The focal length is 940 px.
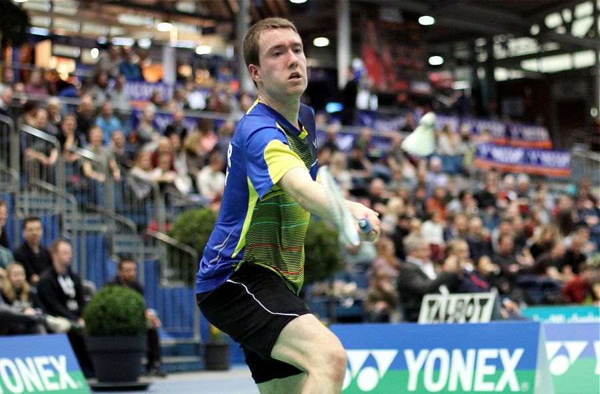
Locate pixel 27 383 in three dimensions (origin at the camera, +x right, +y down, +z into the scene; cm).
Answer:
(-196, 134, 671)

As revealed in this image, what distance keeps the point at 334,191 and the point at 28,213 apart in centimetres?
1003

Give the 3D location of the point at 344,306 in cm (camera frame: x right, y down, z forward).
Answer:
(68, 167, 1430)

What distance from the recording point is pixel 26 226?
10.8 m

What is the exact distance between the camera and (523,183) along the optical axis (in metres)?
22.1

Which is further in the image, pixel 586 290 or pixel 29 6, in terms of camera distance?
pixel 29 6

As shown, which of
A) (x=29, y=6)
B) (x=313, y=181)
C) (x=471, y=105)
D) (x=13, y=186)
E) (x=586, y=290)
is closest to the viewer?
(x=313, y=181)

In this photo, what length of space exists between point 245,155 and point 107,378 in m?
6.92

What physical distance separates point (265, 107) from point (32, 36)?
2021cm

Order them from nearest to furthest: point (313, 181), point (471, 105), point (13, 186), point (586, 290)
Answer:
point (313, 181)
point (13, 186)
point (586, 290)
point (471, 105)

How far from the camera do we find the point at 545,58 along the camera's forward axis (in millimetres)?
40438

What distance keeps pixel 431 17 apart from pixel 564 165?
6.35 metres

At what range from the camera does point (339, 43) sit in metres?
27.4

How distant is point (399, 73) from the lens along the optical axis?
1141 inches

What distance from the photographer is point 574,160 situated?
28.0m

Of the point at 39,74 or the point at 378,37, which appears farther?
the point at 378,37

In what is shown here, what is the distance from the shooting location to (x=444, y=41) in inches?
1391

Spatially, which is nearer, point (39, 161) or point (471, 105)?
point (39, 161)

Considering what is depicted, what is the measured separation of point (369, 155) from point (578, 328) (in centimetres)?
1299

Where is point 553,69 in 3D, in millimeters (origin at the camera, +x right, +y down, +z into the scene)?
(11006, -5525, 40750)

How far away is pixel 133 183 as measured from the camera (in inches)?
518

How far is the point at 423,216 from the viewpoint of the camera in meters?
17.2

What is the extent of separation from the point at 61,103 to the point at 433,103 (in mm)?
16896
